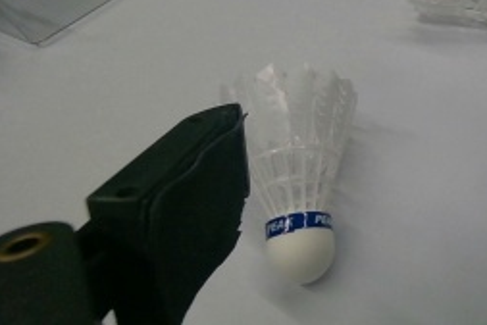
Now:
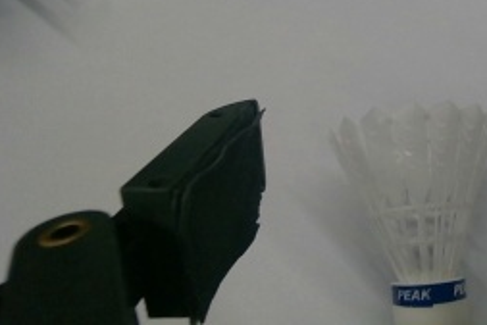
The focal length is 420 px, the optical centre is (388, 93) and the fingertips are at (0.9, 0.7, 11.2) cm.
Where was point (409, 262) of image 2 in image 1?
[276, 200]
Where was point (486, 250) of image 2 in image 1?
[358, 203]
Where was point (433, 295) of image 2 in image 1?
[295, 222]
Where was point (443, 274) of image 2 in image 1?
[307, 207]
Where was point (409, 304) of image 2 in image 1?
[276, 234]
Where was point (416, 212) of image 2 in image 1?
[281, 154]
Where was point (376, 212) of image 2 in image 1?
[250, 163]
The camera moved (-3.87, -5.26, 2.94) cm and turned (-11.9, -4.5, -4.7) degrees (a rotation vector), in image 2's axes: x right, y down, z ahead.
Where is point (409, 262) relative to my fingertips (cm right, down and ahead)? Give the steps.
Match in image 1: (276, 200)
Lens distortion: small
Corrected for the turn = (276, 200) rotated by (11.9, 4.5, 4.7) degrees = (309, 102)
Shift in y = 102 - 262 = -160 px
Pixels from centre = 102 - 93 = 9 px
Depth = (focal length × move down - pixels from centre × move ahead) / shift = (420 × (-5.26) - 9 × 2.94) / (-160) = (-2209.2 - 26.46) / (-160) = -2235.66 / (-160) = 14.0 cm
Right of the camera = (x - centre x) × depth / focal length = (409 - 388) × 14.0 / 420 = 0.7 cm
Down from the camera = (y - centre y) × depth / focal length = (262 - 93) × 14.0 / 420 = 5.6 cm
From the fingertips = (right, down, depth) - fingertips = (0.7, 5.6, 14.0) - (0.9, 0.7, 11.2) = (-0.2, 4.9, 2.8) cm
Is that point where the fingertips would close? no
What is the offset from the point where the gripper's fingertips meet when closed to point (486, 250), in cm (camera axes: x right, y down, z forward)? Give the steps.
Match in image 1: (358, 203)
Lens distortion: small
Corrected for the turn = (358, 203) rotated by (11.9, 4.5, 4.7) degrees = (386, 112)
Shift in y = 112 - 250 = -138 px
Pixels from centre = 112 - 93 = 19 px
Depth = (focal length × move down - pixels from centre × move ahead) / shift = (420 × (-5.26) - 19 × 2.94) / (-138) = (-2209.2 - 55.86) / (-138) = -2265.06 / (-138) = 16.4 cm
Right of the camera = (x - centre x) × depth / focal length = (486 - 388) × 16.4 / 420 = 3.8 cm
Down from the camera = (y - centre y) × depth / focal length = (250 - 93) × 16.4 / 420 = 6.1 cm
From the fingertips = (right, down, depth) - fingertips = (3.8, 6.1, 16.4) - (0.9, 0.7, 11.2) = (2.9, 5.4, 5.2) cm
Is that point where the fingertips would close? no
